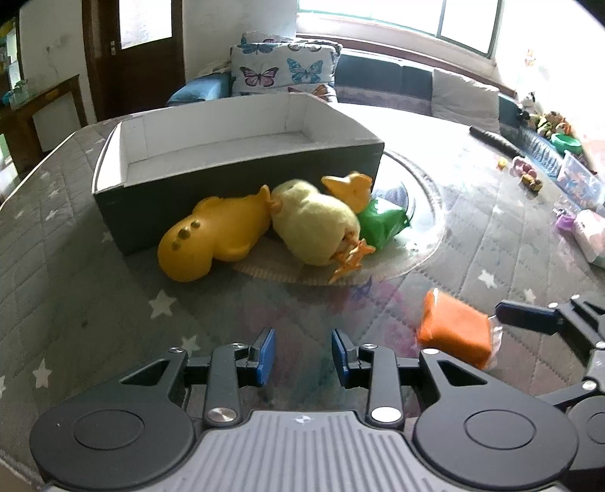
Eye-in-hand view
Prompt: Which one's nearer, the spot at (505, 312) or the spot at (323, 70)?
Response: spot at (505, 312)

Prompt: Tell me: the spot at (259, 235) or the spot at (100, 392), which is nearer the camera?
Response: spot at (100, 392)

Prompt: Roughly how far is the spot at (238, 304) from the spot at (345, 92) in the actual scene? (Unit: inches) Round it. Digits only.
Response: 73

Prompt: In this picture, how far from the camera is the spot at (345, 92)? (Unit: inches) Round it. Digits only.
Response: 63

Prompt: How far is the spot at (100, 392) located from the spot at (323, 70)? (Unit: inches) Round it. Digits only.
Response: 69

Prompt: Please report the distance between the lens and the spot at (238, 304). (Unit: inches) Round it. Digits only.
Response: 8

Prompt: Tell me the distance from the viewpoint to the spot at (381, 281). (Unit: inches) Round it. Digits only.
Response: 9

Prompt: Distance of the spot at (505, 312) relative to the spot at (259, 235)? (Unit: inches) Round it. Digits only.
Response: 8

